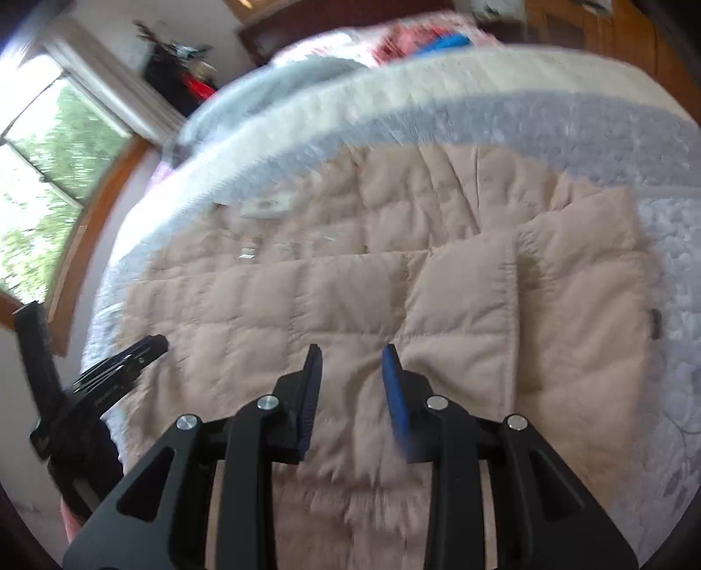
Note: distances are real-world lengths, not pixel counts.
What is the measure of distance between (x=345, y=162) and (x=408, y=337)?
155 mm

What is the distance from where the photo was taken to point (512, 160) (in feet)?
0.495

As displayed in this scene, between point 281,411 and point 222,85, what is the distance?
2.706 m

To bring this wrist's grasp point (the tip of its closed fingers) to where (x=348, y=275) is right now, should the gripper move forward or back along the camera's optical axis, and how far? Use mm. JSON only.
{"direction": "forward", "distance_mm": 35}

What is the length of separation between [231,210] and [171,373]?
0.182m

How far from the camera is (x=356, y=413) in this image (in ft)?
0.420

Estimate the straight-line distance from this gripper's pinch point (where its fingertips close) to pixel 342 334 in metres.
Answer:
0.024

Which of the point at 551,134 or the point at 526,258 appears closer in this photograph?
the point at 526,258

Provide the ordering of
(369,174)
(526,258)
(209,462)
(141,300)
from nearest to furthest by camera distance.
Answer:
(209,462)
(526,258)
(369,174)
(141,300)

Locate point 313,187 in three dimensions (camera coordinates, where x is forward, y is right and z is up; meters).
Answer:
(0.225, -0.034, 0.088)

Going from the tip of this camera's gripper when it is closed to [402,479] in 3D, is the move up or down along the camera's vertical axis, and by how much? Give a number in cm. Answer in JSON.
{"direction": "down", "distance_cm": 5.7}

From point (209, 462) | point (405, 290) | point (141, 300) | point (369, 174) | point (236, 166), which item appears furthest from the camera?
point (236, 166)

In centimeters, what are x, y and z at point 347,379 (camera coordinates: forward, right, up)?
(13.8, -0.3, -4.9)

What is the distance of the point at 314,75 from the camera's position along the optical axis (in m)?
0.544

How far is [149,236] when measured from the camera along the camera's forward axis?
0.419 m

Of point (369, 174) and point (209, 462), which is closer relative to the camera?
point (209, 462)

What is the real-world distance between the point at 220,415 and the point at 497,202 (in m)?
0.233

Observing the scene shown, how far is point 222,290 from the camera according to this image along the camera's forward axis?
208mm

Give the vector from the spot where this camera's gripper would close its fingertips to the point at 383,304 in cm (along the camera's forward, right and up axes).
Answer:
(1.8, 1.6, 2.7)

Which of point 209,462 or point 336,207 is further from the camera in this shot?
point 336,207

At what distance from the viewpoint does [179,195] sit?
0.423m

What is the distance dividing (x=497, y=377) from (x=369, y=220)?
124mm

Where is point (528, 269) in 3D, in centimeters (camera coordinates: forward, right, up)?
(11.4, 8.8, 0.9)

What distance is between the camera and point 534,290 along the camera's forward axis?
0.363ft

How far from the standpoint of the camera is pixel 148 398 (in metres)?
0.181

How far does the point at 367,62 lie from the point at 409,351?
1541 millimetres

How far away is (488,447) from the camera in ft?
0.201
